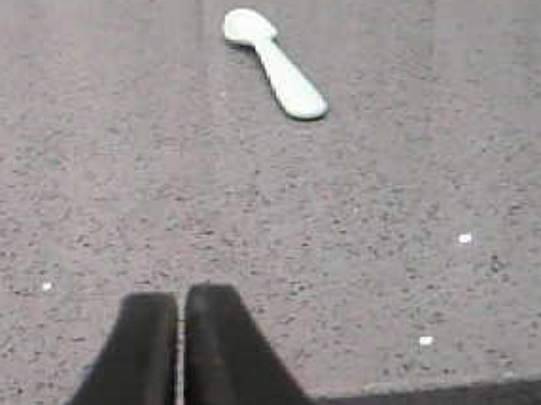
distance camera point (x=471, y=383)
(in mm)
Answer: 306 mm
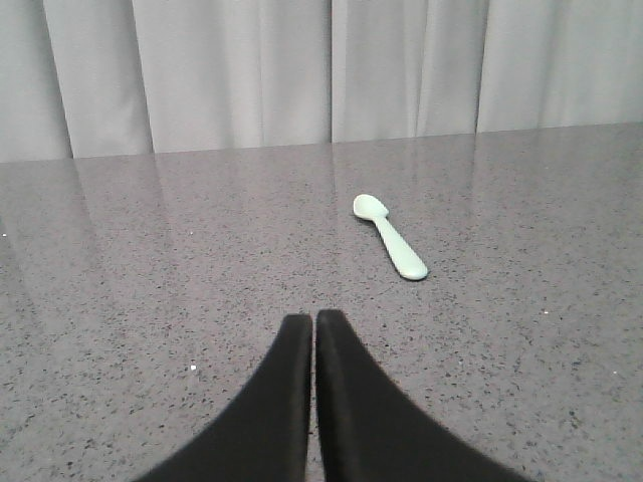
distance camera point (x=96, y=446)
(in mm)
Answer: 248 mm
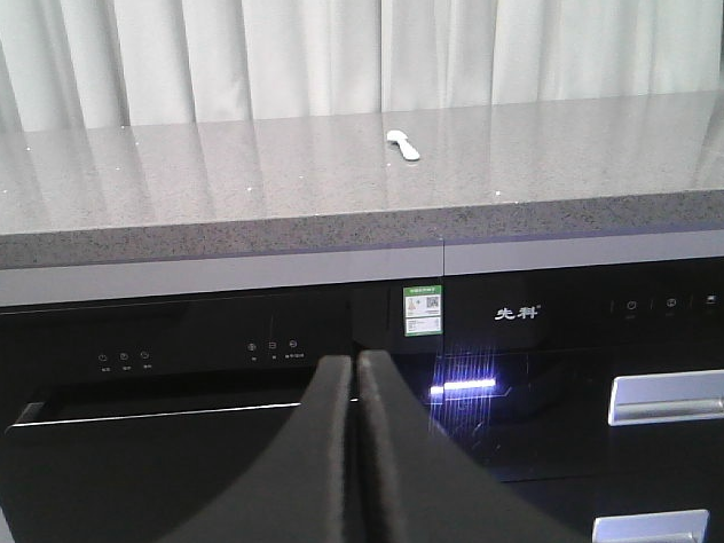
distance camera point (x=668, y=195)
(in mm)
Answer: 620 mm
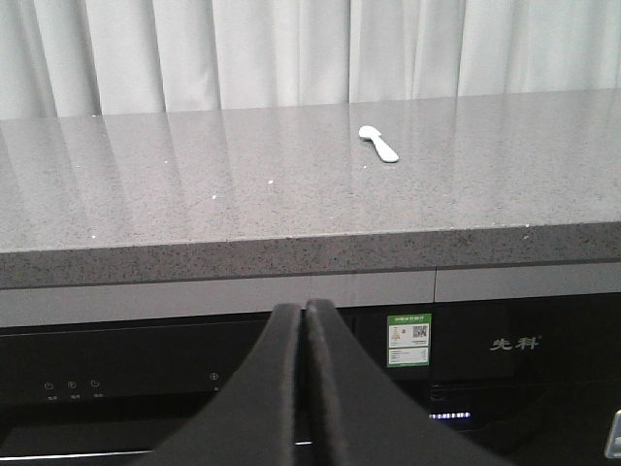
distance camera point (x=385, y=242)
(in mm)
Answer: 450 mm
